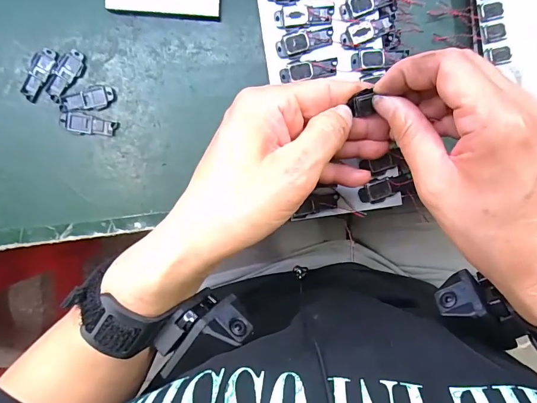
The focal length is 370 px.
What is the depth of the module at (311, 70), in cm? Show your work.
Edge pixels: (279, 74), (336, 66)
Physical size ≈ 4.0 cm
Size in the image = √((336 - 279)² + (74 - 66)²) = 58 px
Depth = focal length · physical size / size in the image = 370 · 4.0 / 58 = 25.5 cm
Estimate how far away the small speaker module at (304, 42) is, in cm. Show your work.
Edge pixels: (275, 48), (332, 34)
Physical size ≈ 4.0 cm
Size in the image = √((332 - 275)² + (48 - 34)²) = 59 px
Depth = focal length · physical size / size in the image = 370 · 4.0 / 59 = 25.1 cm
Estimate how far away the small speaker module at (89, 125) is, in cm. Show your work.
Edge pixels: (60, 118), (115, 131)
Physical size ≈ 4.2 cm
Size in the image = √((115 - 60)² + (131 - 118)²) = 57 px
Depth = focal length · physical size / size in the image = 370 · 4.2 / 57 = 27.3 cm
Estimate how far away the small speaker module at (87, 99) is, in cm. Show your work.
Edge pixels: (60, 99), (116, 97)
Physical size ≈ 4.2 cm
Size in the image = √((116 - 60)² + (99 - 97)²) = 56 px
Depth = focal length · physical size / size in the image = 370 · 4.2 / 56 = 27.8 cm
